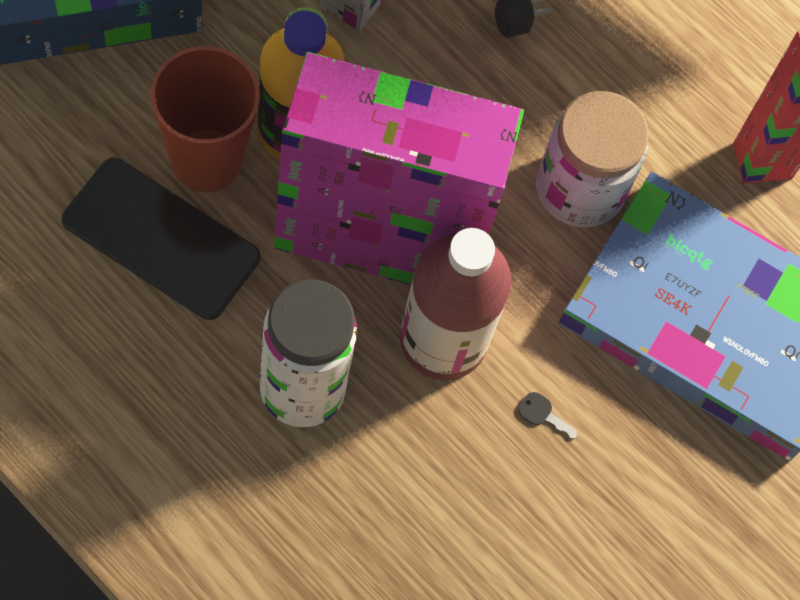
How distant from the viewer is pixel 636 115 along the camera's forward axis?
1.417 metres

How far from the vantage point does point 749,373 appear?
4.687ft

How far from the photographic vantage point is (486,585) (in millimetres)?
1384

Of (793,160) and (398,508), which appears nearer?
(398,508)

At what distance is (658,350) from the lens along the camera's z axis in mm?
1429

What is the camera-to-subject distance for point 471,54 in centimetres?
154.1

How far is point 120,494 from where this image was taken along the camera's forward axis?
1.384 metres

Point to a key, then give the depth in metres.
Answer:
[543,413], 1.432 metres

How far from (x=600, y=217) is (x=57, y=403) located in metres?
0.436

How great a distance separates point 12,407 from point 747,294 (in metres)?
0.558

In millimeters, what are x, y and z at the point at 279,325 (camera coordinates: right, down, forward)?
(-81, 17, 1283)

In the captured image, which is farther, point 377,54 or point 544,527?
point 377,54

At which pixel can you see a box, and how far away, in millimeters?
(386,167), 1286 millimeters

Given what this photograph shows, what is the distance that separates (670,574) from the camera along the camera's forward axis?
1.399 metres

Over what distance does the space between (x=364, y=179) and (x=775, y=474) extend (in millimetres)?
394

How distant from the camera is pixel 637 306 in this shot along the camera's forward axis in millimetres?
1440

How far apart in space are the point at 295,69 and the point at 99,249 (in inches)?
8.35

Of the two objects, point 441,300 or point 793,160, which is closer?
point 441,300

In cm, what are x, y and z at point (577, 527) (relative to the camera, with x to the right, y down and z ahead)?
(13.1, 16.8, 140.6)
